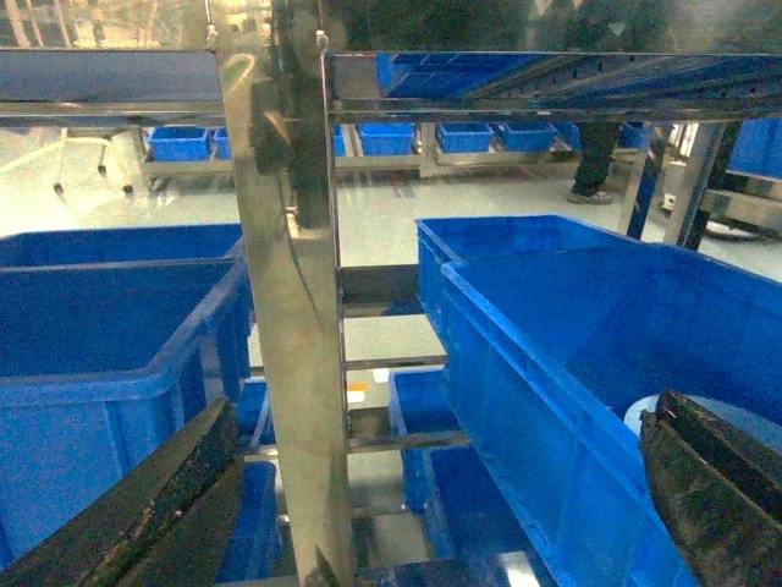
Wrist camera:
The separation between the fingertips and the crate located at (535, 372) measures 0.295 m.
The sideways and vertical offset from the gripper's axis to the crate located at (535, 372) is 0.095 m to the right and 0.167 m down.
